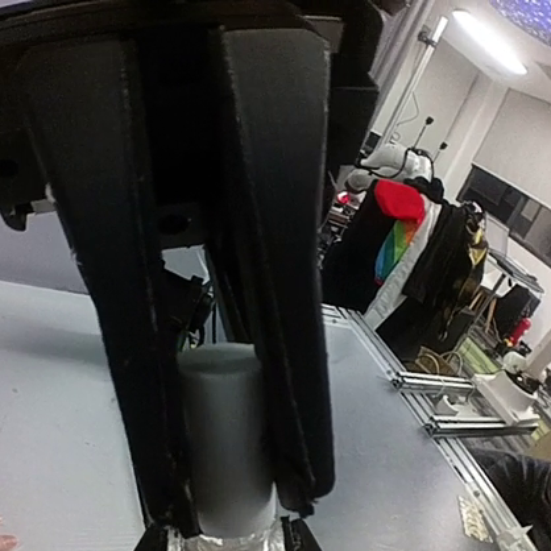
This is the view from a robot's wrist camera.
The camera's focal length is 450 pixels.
To grasp the grey cylindrical cap at pixel (223,422), the gripper must open about 1.2 centimeters.
Relative to the camera, the grey cylindrical cap at pixel (223,422) sits at a depth of 6.6 centimeters.
